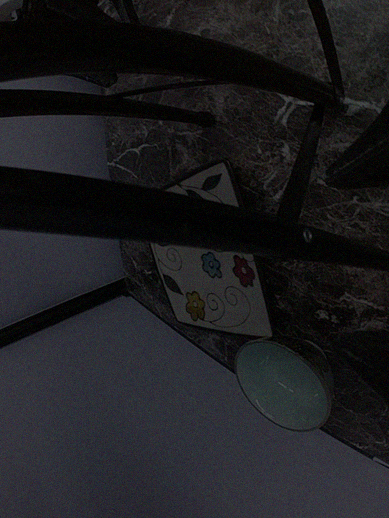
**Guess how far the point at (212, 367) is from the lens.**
Close to 18.2 inches.

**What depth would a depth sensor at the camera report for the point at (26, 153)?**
18.0 inches, roughly.

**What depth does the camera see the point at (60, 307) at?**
I'd say 24.0 inches.

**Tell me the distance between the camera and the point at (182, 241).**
It's 2.6 inches away.

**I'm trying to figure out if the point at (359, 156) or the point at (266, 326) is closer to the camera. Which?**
The point at (359, 156), I think.

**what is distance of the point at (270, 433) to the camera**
Roughly 13.2 inches.

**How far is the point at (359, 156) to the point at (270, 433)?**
Approximately 15.2 inches.

